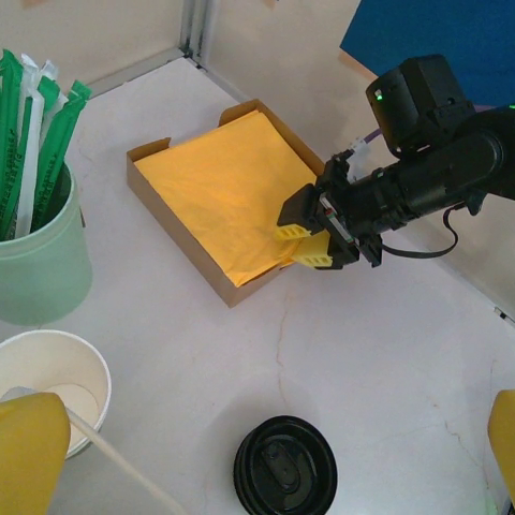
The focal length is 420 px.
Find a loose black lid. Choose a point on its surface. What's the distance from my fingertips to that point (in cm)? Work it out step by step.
Where the fingertips would meet: pixel (278, 413), depth ≈ 9.4 cm
Loose black lid: pixel (285, 472), depth ≈ 38.3 cm
Ahead = object depth - fingertip depth = 38.3 - 9.4 = 28.9 cm
Right of the fingertips ≈ 1.2 cm
Down from the fingertips ≈ 16.2 cm
Total distance = √(ahead² + right² + down²) = √(28.9² + 1.2² + 16.2²) = 33.2 cm
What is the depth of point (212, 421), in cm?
41.6
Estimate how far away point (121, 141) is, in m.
0.553
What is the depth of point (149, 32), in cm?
63.2
